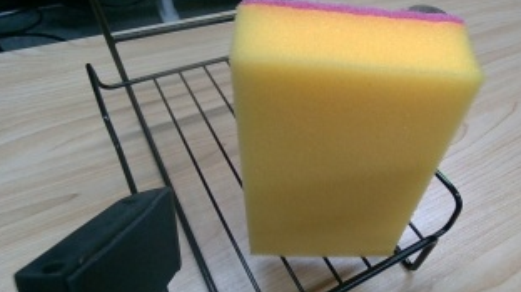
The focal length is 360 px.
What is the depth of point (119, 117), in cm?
27.0
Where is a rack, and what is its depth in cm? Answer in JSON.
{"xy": [171, 119], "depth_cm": 27.4}
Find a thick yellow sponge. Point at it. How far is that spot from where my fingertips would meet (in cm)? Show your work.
Where the fingertips would meet: at (346, 204), depth ~ 11.4 cm
Thick yellow sponge: at (358, 77), depth ~ 9.7 cm
Forward = object depth - fingertip depth = 9.7 - 11.4 = -1.7 cm
Right of the fingertips ~ 0.2 cm
Down from the fingertips ~ -3.5 cm
Straight-line distance = sqrt(forward**2 + right**2 + down**2) = sqrt((-1.7)**2 + 0.2**2 + (-3.5)**2) = 3.9 cm
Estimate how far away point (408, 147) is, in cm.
11.8
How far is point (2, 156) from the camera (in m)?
0.24
